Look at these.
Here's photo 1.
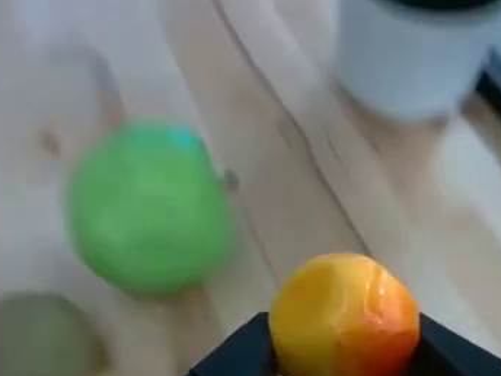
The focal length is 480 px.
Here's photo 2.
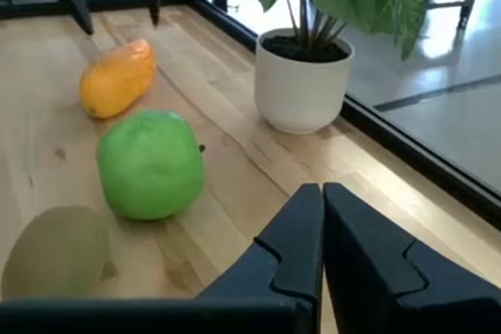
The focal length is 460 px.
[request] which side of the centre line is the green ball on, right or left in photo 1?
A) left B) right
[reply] A
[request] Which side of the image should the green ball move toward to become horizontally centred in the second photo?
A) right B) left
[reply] A
